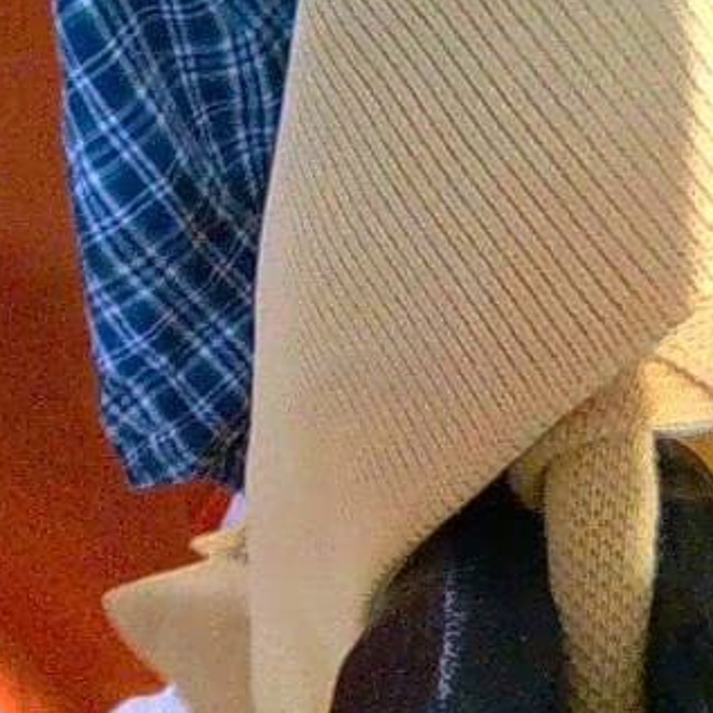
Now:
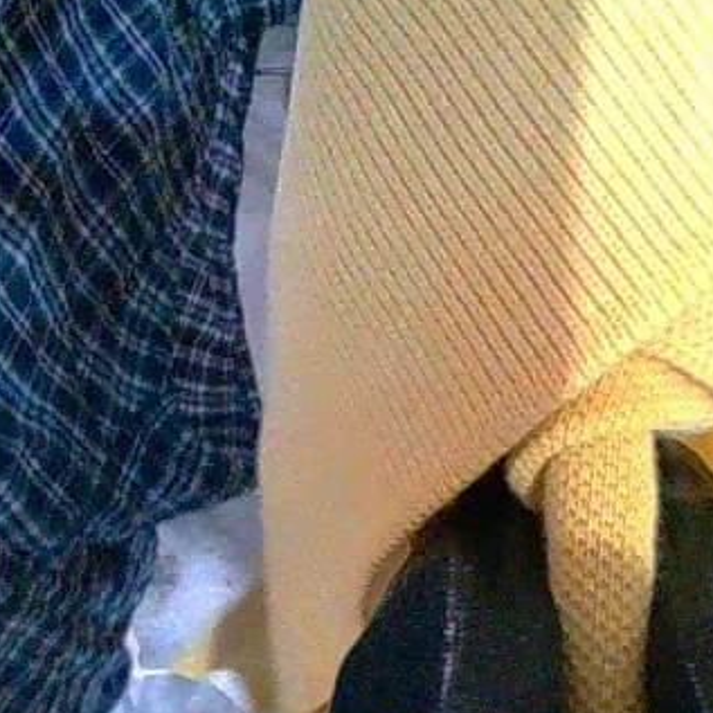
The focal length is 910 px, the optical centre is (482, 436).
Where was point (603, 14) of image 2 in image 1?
moved
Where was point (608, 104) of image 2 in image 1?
moved
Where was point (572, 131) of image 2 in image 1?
moved
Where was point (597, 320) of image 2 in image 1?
moved
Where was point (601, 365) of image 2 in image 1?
moved
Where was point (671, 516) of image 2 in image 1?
on the gripper
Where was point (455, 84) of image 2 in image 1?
moved
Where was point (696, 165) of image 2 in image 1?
moved
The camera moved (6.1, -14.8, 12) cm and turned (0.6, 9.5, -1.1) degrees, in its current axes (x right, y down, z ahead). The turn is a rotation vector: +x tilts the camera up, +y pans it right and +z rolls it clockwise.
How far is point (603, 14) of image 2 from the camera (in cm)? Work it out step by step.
Match in image 1: it moved, so can't triangulate
Depth by eye ≈ 6.4 cm
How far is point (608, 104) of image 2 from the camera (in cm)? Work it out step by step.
Match in image 1: it moved, so can't triangulate
Depth by eye ≈ 6.5 cm
